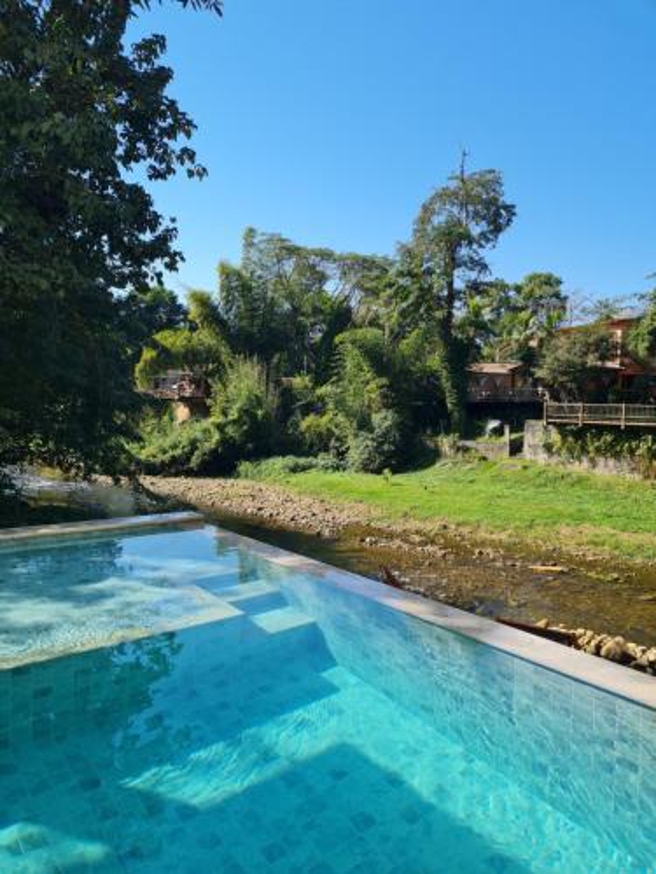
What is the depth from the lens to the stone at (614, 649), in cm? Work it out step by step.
Opposite edges: (600, 649), (626, 649)
True span parallel to the image plane ≈ 29.8 cm
Apparent span = 626 - 600 = 26 px
Focal length ≈ 560 px
Depth = focal length · true span / apparent span = 560 · 29.8 / 26 = 641.8 cm
